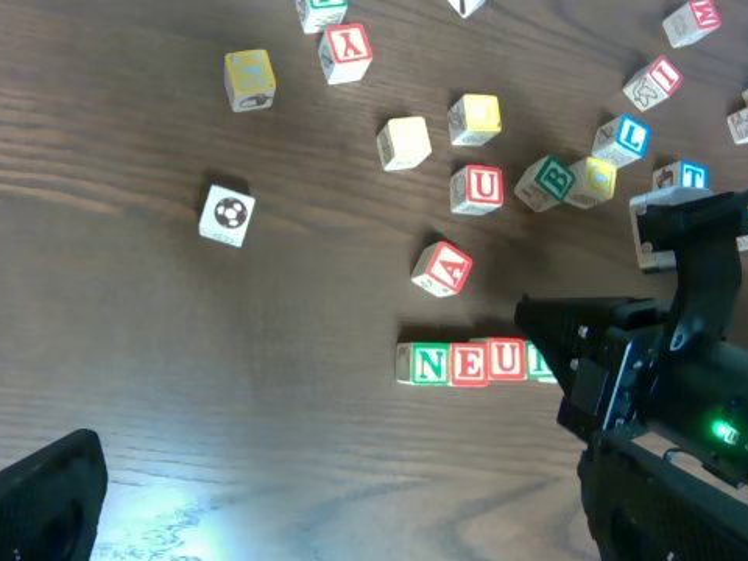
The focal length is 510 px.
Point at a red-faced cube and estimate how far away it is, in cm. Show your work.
Pixel: (479, 181)
Opposite edges: (451, 190), (502, 190)
Size in the image = 502 - 451 = 51 px
Actual size ≈ 3.9 cm
Depth = focal length × actual size / size in the image = 510 × 3.9 / 51 = 39.0 cm
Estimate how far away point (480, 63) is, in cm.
44.2
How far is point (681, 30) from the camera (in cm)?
49.0
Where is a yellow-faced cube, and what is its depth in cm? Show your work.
Pixel: (476, 114)
Opposite edges: (448, 120), (501, 120)
Size in the image = 501 - 448 = 53 px
Actual size ≈ 4.2 cm
Depth = focal length × actual size / size in the image = 510 × 4.2 / 53 = 40.4 cm
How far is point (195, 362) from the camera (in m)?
0.348
